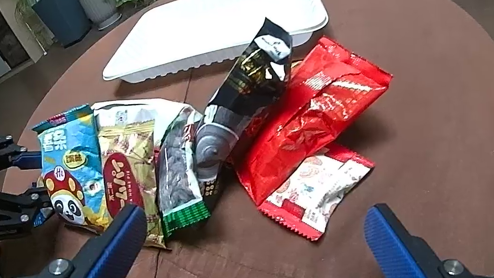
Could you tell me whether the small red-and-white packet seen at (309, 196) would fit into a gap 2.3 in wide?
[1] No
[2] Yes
2
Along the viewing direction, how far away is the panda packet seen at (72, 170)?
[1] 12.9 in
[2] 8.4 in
2
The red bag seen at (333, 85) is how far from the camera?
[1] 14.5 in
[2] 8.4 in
2
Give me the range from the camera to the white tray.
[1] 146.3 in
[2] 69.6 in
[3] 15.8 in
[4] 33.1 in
3
